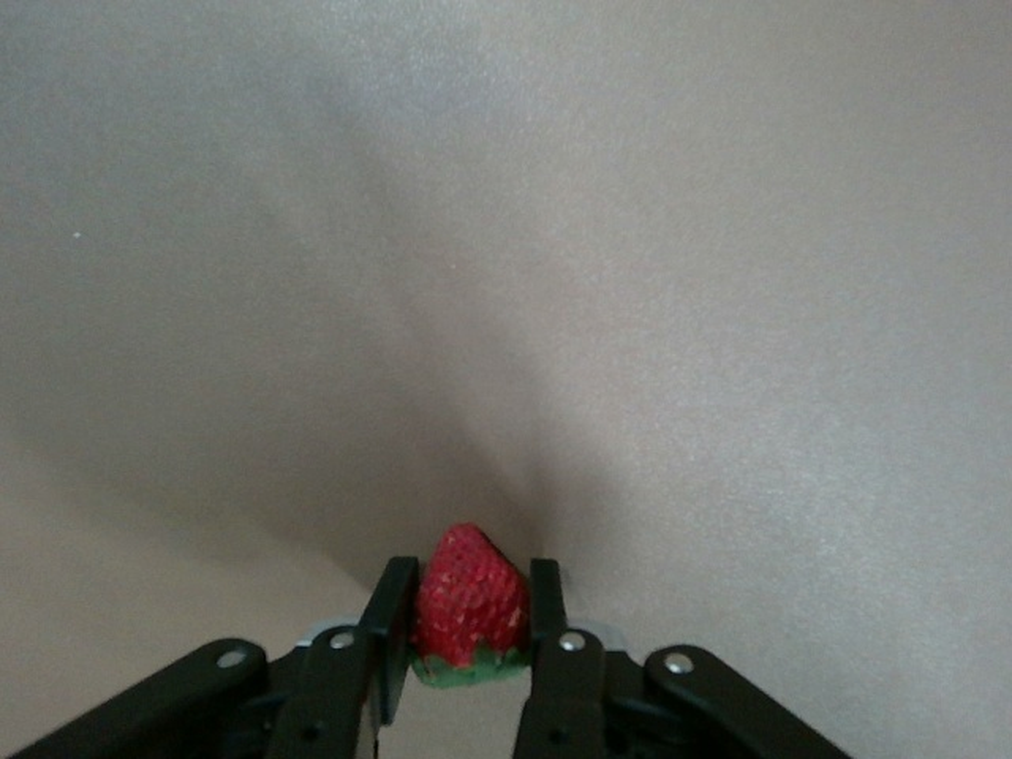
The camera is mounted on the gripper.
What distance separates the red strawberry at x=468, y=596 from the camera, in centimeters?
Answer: roughly 13.7cm
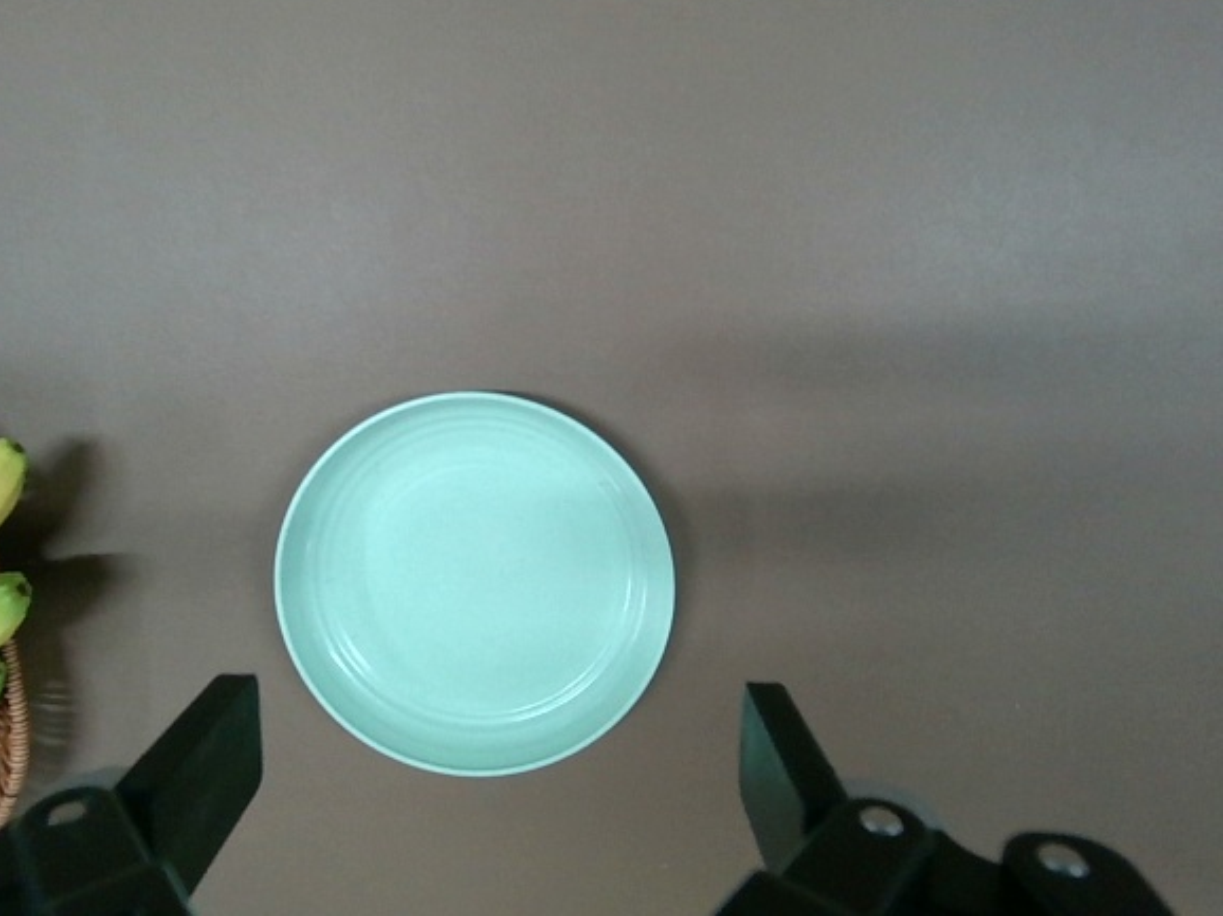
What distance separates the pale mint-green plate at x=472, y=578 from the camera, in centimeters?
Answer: roughly 42.8cm
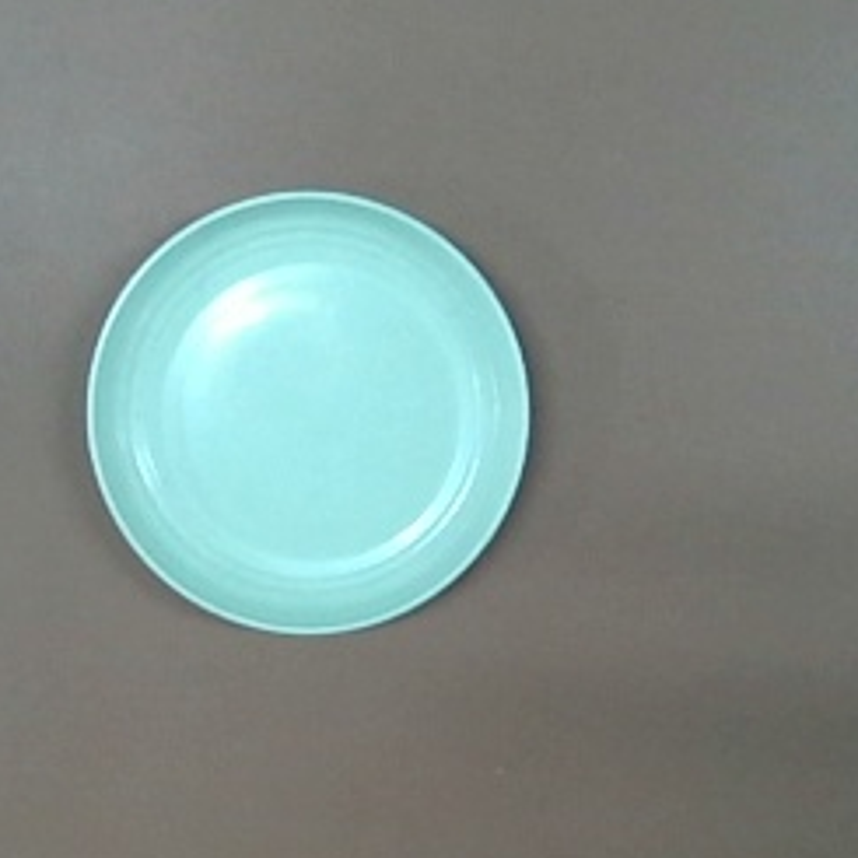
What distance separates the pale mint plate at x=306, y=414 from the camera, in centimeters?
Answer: roughly 63.1cm
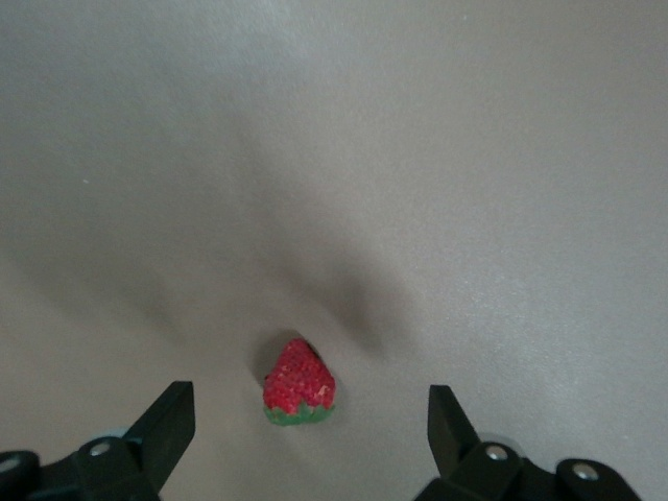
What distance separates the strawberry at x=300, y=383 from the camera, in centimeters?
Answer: roughly 17.2cm
